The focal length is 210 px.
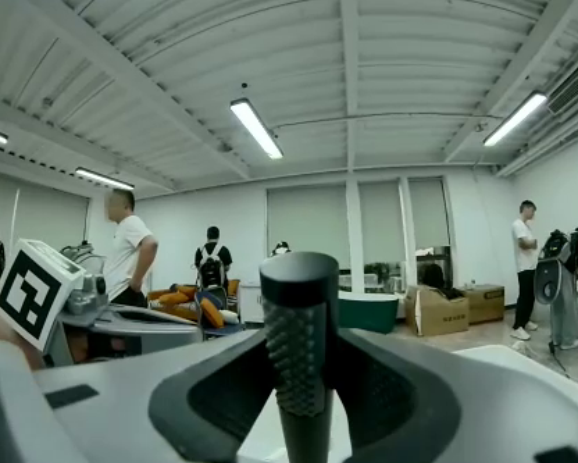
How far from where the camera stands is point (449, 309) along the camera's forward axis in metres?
2.228

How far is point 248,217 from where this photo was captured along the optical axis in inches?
151.24

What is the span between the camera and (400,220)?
131.00 inches

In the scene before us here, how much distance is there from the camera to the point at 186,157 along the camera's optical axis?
10.432 feet

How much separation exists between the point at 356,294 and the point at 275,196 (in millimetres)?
2204

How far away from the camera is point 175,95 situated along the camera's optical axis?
5.974ft

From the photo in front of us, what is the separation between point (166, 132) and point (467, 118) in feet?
13.102

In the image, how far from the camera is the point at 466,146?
2582 mm

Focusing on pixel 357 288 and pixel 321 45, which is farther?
pixel 357 288

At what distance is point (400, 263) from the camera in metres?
3.273

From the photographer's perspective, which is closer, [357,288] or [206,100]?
[206,100]

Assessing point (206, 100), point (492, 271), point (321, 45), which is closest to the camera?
point (321, 45)

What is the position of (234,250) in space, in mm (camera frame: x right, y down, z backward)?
(-1011, 360, -3832)

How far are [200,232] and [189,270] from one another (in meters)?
0.777

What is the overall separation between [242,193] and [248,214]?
1.408ft

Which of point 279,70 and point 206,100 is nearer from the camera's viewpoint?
point 279,70

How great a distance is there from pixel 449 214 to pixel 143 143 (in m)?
4.991

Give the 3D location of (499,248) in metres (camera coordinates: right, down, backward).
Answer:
(3.560, 0.319, -2.586)

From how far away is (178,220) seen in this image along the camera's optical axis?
4.196 meters

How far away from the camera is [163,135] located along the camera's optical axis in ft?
8.240

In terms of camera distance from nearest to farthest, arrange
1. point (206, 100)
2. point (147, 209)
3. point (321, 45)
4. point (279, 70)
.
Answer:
1. point (321, 45)
2. point (279, 70)
3. point (206, 100)
4. point (147, 209)

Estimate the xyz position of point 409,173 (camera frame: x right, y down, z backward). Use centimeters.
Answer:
(207.7, -101.4, -322.2)

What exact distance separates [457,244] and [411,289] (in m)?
1.221
